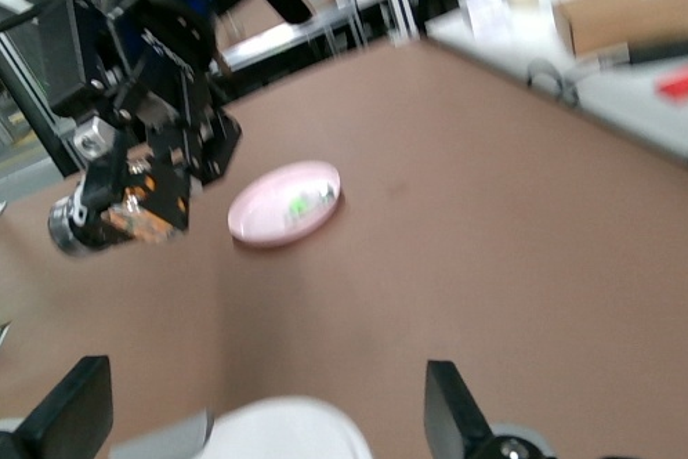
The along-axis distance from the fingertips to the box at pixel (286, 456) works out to 5 inches.
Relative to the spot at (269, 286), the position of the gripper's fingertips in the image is lower.
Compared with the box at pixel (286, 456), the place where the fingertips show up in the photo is higher.
